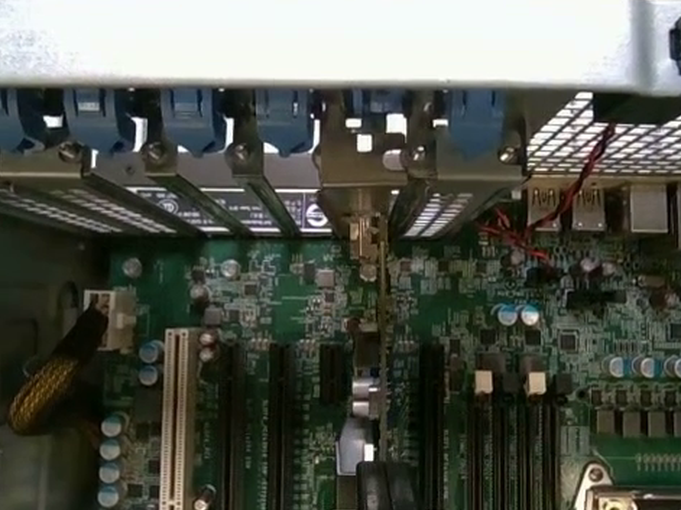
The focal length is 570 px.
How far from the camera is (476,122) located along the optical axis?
120 mm

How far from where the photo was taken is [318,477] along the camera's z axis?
23.0cm

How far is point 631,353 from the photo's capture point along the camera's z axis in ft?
0.763

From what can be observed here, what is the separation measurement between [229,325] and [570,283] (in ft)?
0.470

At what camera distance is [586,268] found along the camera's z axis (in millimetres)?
226

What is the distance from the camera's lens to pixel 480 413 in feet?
0.747

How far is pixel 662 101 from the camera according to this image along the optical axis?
0.100 m

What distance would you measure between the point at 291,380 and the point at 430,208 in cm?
10.4

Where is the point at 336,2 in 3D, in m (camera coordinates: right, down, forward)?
(-0.001, -0.041, 0.092)

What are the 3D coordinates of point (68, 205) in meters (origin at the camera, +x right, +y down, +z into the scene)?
(-0.080, -0.014, 0.167)

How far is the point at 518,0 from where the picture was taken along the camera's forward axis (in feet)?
0.301

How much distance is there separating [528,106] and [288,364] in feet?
0.472

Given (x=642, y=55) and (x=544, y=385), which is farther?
(x=544, y=385)

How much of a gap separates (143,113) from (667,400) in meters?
0.224

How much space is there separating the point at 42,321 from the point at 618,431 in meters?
0.227

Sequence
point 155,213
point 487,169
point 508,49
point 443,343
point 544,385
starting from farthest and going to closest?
point 443,343
point 544,385
point 155,213
point 487,169
point 508,49

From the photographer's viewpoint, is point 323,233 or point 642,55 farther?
point 323,233

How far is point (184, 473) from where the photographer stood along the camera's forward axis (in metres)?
0.221

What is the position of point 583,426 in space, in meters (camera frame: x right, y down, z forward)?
(0.099, 0.070, 0.230)

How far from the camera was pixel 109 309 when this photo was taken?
0.214 meters

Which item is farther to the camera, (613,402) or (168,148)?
(613,402)

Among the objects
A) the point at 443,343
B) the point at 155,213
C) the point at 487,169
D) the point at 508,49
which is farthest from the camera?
the point at 443,343

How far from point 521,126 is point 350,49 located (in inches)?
2.26
